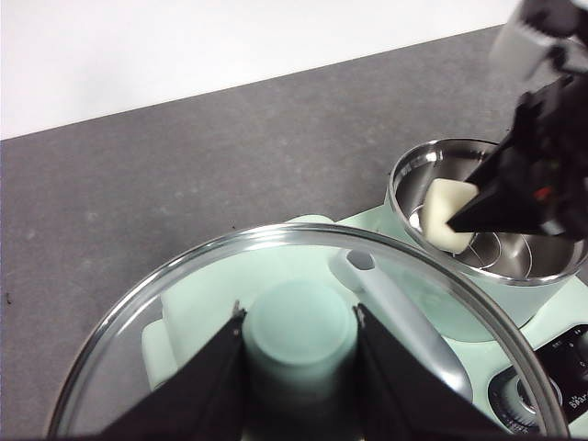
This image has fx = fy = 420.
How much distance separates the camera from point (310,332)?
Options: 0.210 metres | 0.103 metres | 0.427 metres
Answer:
0.103 metres
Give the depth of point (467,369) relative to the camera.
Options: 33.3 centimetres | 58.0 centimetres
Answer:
33.3 centimetres
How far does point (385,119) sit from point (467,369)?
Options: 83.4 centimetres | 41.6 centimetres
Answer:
41.6 centimetres
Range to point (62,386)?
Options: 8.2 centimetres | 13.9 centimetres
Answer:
13.9 centimetres
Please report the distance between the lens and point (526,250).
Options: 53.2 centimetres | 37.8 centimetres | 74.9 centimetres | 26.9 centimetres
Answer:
37.8 centimetres
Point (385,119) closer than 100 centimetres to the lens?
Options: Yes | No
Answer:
Yes
